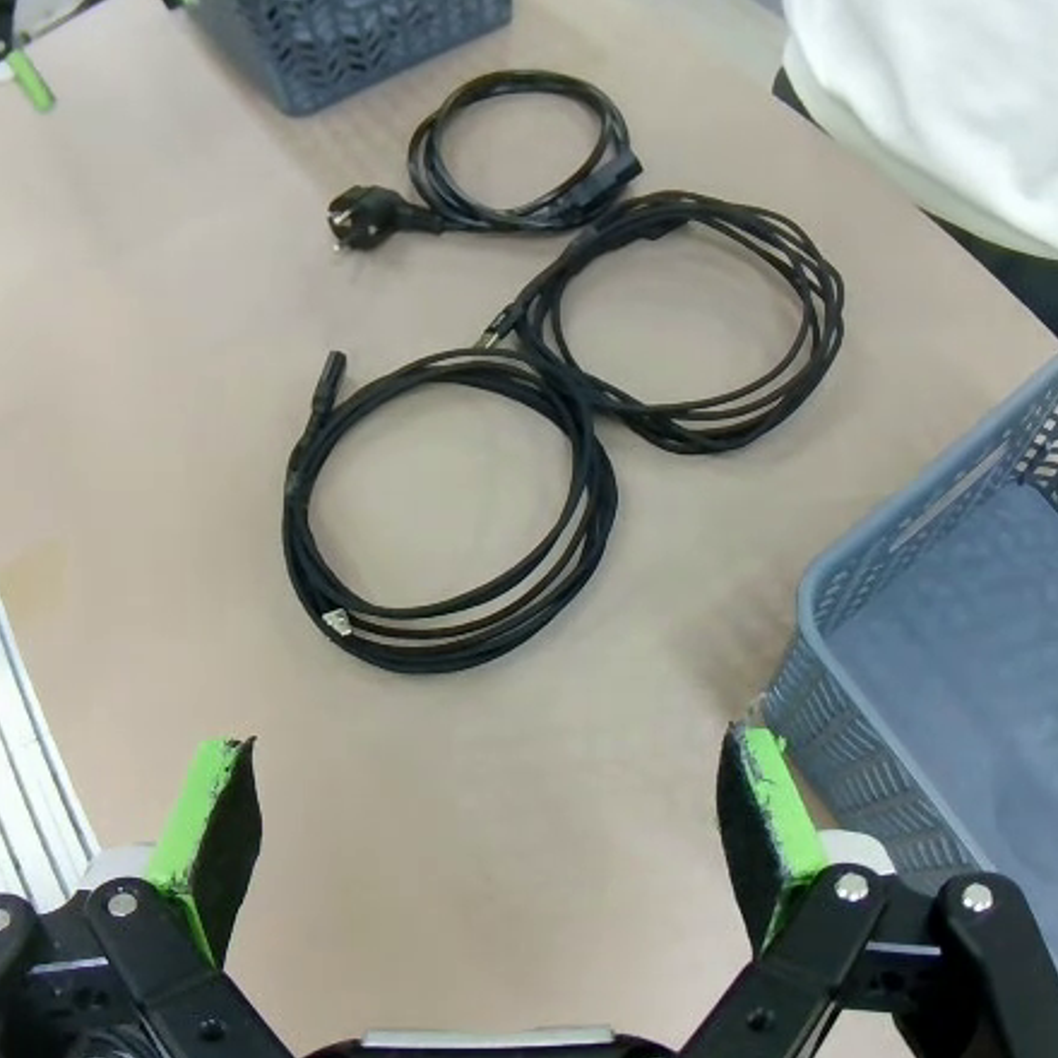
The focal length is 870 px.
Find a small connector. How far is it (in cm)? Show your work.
Pixel: (369, 215)
Opposite edges: (329, 226), (413, 205)
Apparent size = √((413 − 329)² + (226 − 205)²) = 87 px
Actual size ≈ 5.3 cm
Distance = focal length × actual size / apparent size = 870 × 5.3 / 87 = 53.0 cm
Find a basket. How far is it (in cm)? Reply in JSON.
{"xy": [321, 3], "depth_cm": 50.6}
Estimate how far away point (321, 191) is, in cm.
54.7
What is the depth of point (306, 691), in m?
0.402
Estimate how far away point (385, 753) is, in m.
0.386
